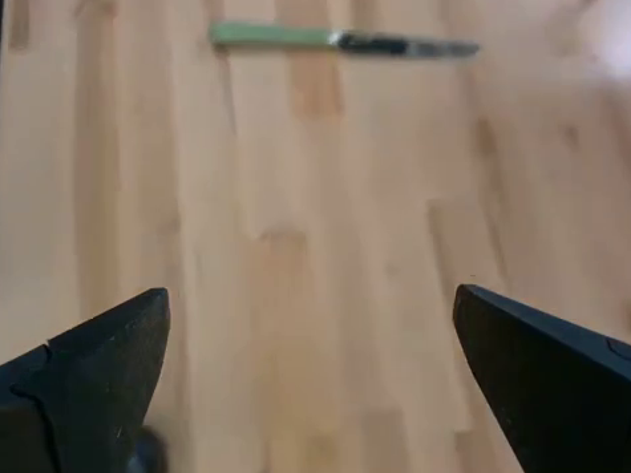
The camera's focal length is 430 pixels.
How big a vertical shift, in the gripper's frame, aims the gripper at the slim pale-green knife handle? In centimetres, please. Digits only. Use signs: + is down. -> -8.7
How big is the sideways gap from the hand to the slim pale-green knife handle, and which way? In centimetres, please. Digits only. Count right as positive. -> -3.9
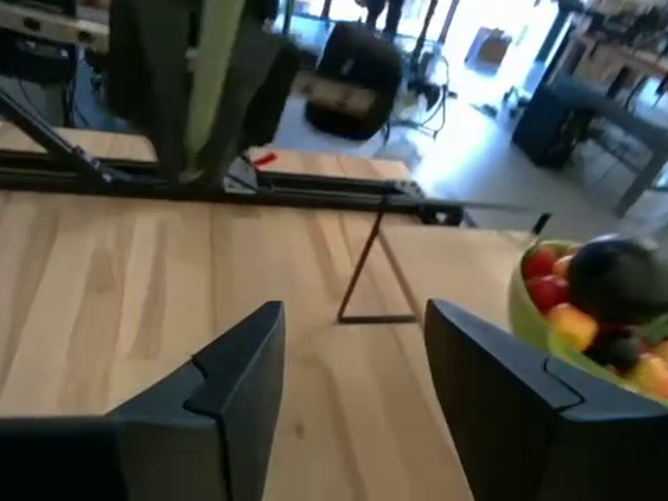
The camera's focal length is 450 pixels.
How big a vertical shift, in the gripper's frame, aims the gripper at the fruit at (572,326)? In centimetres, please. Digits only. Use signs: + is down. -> +8.6
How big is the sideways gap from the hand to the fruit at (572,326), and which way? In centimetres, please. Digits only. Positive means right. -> +14.4
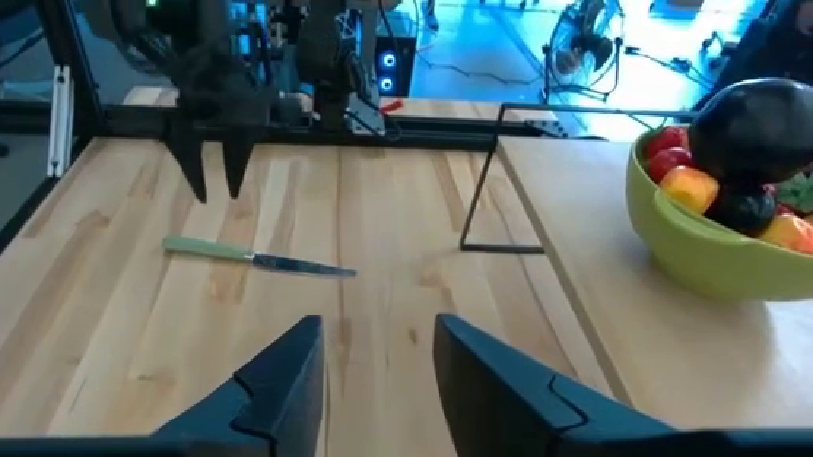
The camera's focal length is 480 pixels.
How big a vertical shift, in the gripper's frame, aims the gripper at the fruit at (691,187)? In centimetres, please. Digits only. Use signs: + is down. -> -0.1
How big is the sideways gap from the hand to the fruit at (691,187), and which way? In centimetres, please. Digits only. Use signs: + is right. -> +18.5
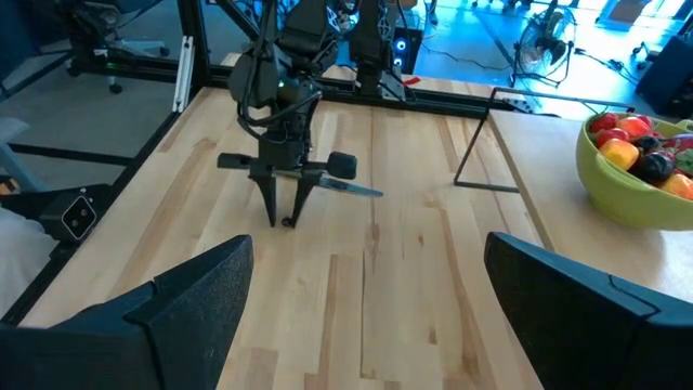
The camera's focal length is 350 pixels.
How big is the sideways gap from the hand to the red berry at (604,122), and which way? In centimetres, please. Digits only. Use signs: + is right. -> +26.0
